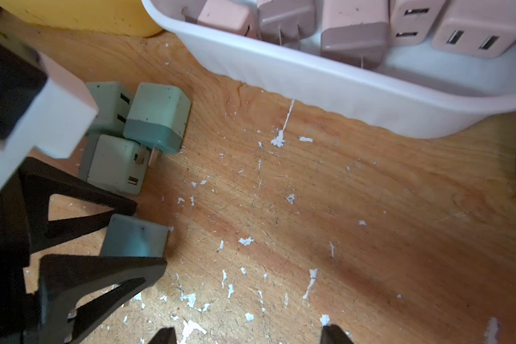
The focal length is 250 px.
Input: If the white bin at (430, 92) had to be moved to sit on the centre marker, should it go left or right?
Output: Left.
Input: Swinging the camera right or left: which one points it more at the white bin at (430, 92)?
Output: Right.
